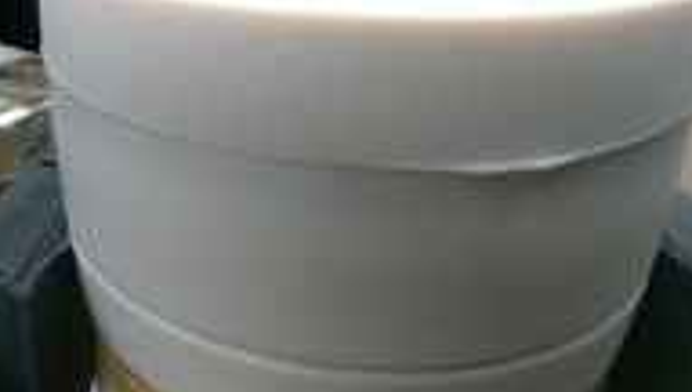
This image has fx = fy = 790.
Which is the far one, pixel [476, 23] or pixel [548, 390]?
pixel [548, 390]
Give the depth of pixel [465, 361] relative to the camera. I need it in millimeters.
66
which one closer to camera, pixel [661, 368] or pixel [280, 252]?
pixel [280, 252]
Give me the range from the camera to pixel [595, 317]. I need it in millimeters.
72
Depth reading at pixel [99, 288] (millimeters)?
70
